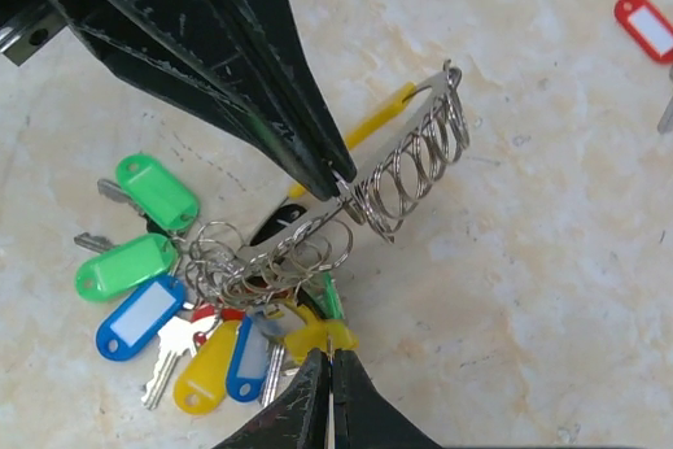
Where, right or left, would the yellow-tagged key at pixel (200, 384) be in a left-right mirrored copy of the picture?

right

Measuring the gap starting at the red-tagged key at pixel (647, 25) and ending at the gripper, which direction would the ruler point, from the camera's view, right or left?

left

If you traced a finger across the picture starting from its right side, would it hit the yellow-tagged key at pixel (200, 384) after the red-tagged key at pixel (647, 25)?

yes

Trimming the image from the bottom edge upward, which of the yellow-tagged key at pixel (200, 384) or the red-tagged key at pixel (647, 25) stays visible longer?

the red-tagged key

